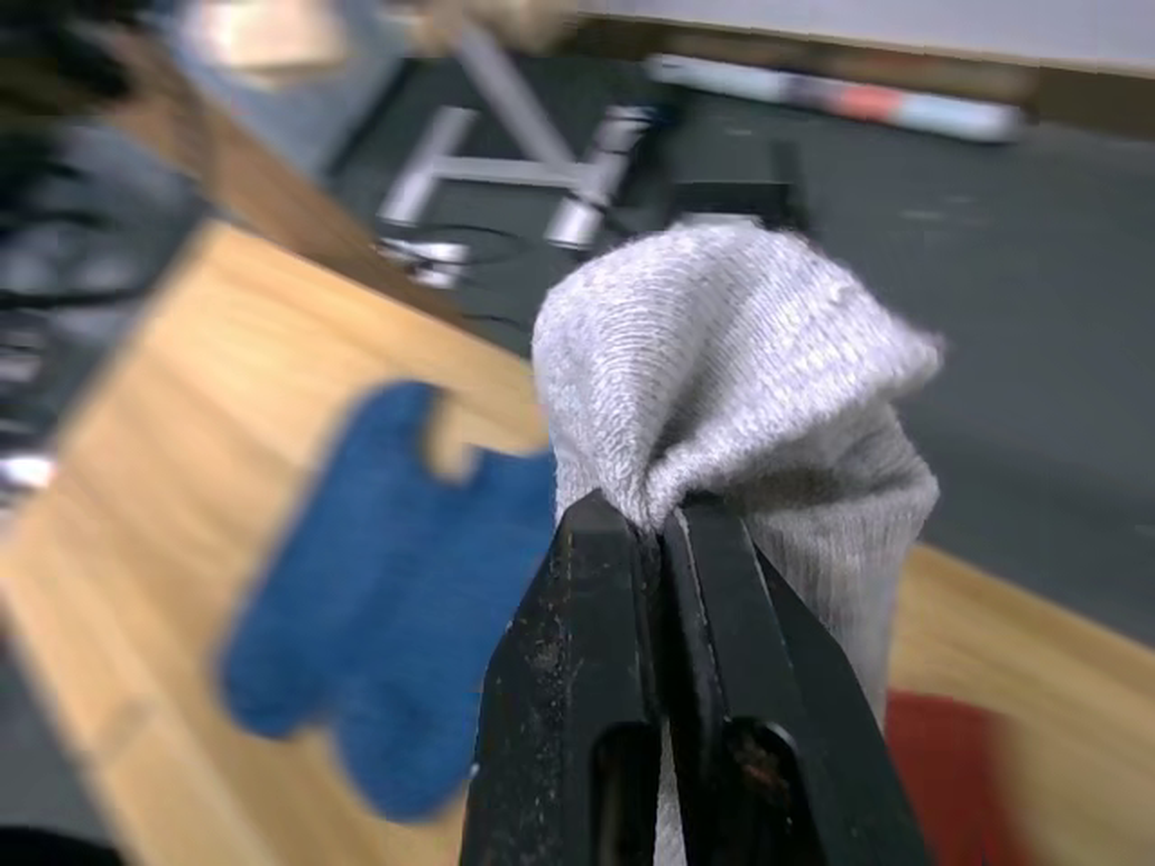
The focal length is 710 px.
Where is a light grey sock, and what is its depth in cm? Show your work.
Pixel: (715, 359)
Opposite edges: (552, 293), (918, 531)
Apparent size = sqrt((918 - 552)**2 + (531 - 293)**2) = 437 px
True size ~ 6.5 cm
Distance from the camera = focal length * true size / apparent size = 710 * 6.5 / 437 = 10.6 cm
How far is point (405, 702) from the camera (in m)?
0.289
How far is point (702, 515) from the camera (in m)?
0.083
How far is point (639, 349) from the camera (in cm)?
9.2
